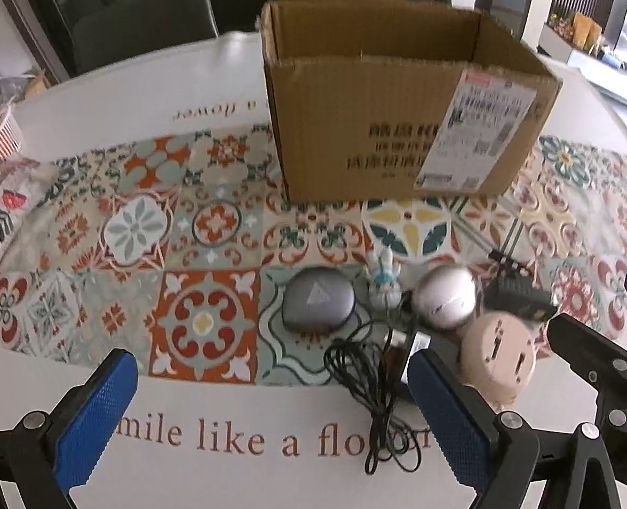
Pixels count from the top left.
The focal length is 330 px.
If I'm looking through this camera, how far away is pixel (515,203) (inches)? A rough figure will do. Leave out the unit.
13
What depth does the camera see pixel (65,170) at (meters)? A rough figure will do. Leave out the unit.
0.37
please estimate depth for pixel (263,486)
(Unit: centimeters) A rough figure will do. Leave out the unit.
20
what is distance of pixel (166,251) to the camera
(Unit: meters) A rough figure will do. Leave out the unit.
0.30
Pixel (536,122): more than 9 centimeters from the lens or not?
yes
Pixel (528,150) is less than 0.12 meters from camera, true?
no
